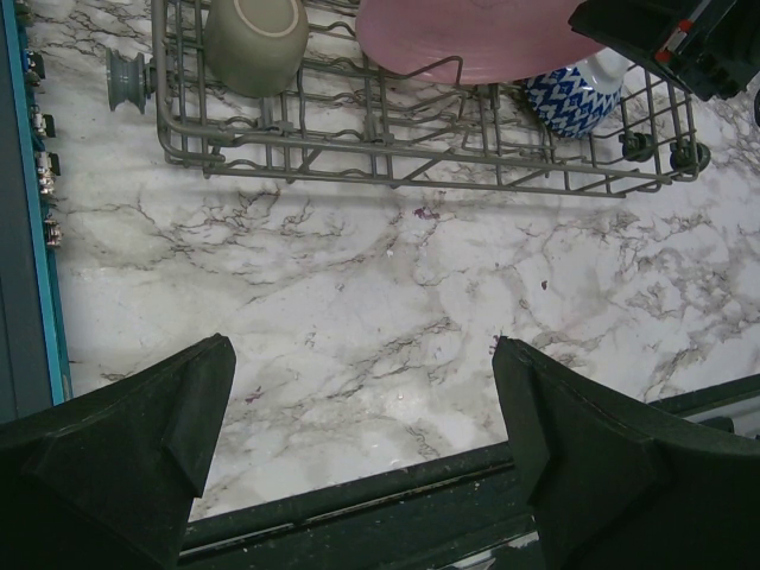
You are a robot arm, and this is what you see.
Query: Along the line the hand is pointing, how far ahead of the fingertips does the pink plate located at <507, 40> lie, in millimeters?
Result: 306 mm
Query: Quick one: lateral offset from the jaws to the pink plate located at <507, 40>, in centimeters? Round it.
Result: right: 11 cm
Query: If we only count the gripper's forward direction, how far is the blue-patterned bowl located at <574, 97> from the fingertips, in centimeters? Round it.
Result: 33 cm
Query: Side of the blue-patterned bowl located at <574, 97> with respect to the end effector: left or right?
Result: right
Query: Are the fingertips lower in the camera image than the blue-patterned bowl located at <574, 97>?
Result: yes
